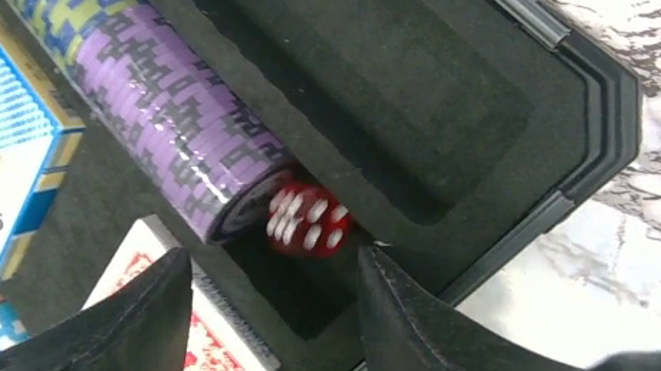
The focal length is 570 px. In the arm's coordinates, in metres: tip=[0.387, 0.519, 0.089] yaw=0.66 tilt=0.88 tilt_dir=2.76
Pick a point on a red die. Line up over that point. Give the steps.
Red die: at (308, 223)
Spot straight below the gripper: (289, 256)
Error right in the picture ≈ 0.005 m
Error up in the picture ≈ 0.009 m
Picture right, in the arm's axes = (cos(yaw), sin(yaw)) = (cos(0.66), sin(0.66)) = (0.790, 0.613)
Picture up, in the arm's axes = (-sin(yaw), cos(yaw)) = (-0.613, 0.790)
Move = error right × picture right + error up × picture up = 0.005 × (0.790, 0.613) + 0.009 × (-0.613, 0.790) = (-0.002, 0.010) m
Target = tip + move = (0.387, 0.519) + (-0.002, 0.010) = (0.385, 0.529) m
Length of the move = √((-0.002)² + 0.010²) = 0.010 m
Already lined up (within 0.02 m)? 0.010 < 0.02, so yes
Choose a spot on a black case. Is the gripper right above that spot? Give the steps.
Black case: at (423, 84)
Spot straight below the gripper: (289, 256)
Error right in the picture ≈ 0.028 m
Error up in the picture ≈ 0.047 m
Picture right, in the arm's axes = (cos(yaw), sin(yaw)) = (cos(0.66), sin(0.66)) = (0.790, 0.613)
Picture up, in the arm's axes = (-sin(yaw), cos(yaw)) = (-0.613, 0.790)
Move = error right × picture right + error up × picture up = 0.028 × (0.790, 0.613) + 0.047 × (-0.613, 0.790) = (-0.007, 0.054) m
Target = tip + move = (0.387, 0.519) + (-0.007, 0.054) = (0.380, 0.573) m
Length of the move = √((-0.007)² + 0.054²) = 0.054 m
Lined up (within 0.02 m)? 0.054 ≥ 0.02, so no
